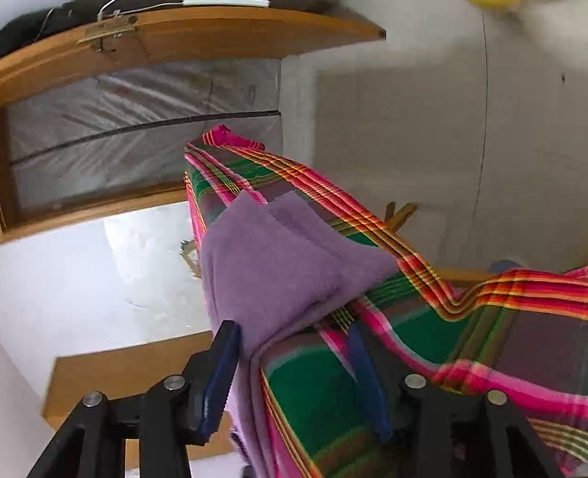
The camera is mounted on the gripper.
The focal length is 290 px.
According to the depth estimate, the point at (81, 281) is 145 cm from the camera.
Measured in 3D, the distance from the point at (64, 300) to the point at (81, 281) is 22 cm.
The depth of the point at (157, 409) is 6 cm.
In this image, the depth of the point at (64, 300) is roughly 144 cm.
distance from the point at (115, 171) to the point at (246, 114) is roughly 93 cm
